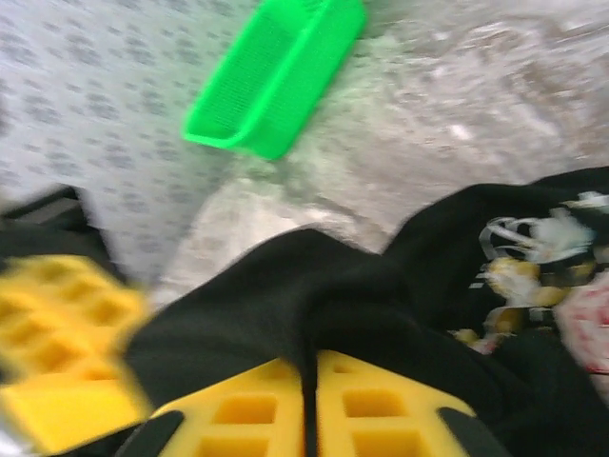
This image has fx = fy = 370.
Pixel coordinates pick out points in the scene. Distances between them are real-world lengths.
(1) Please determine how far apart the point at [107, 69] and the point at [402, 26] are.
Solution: Around 483 millimetres.
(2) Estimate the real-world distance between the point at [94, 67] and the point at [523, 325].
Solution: Around 690 millimetres.
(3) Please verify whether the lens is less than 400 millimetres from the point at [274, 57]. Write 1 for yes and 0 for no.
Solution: 0
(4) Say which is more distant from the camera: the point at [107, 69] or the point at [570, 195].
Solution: The point at [107, 69].
